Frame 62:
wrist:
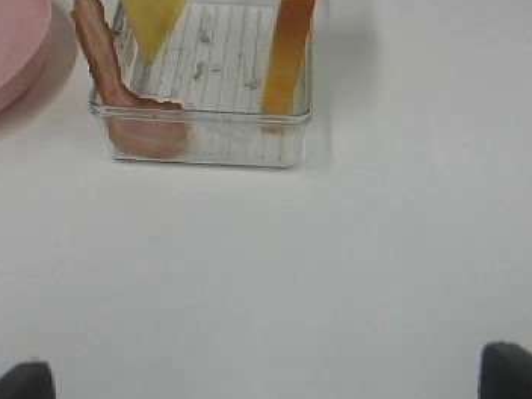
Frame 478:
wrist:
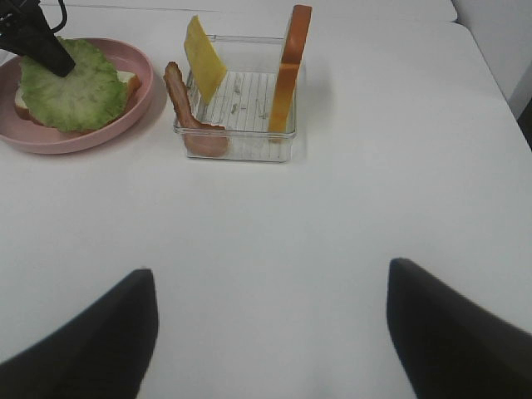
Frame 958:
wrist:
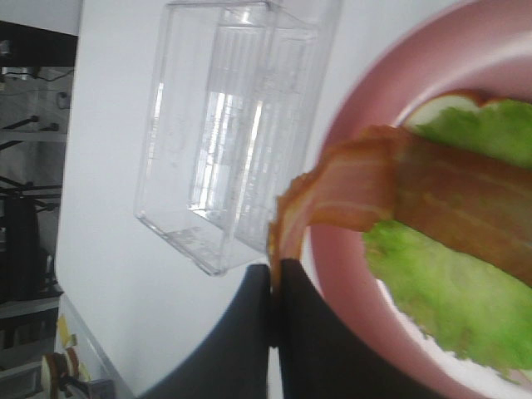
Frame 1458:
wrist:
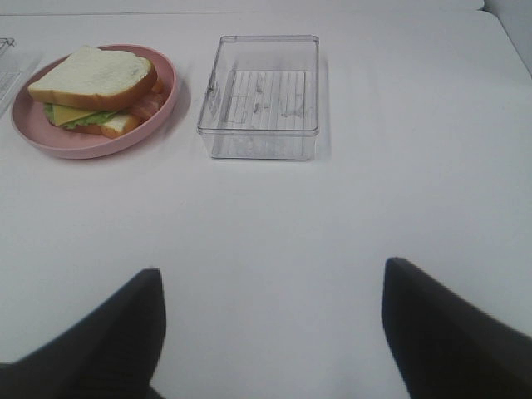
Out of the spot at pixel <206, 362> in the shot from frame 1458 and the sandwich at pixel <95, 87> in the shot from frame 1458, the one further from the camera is the sandwich at pixel <95, 87> in the shot from frame 1458.
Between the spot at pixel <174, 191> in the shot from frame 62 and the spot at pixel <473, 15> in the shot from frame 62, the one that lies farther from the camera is the spot at pixel <473, 15> in the shot from frame 62.
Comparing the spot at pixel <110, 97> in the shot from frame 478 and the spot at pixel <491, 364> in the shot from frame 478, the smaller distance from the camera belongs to the spot at pixel <491, 364> in the shot from frame 478.
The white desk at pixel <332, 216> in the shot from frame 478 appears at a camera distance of 428 millimetres.
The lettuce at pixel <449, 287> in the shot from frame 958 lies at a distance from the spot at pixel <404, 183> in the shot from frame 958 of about 53 millimetres.
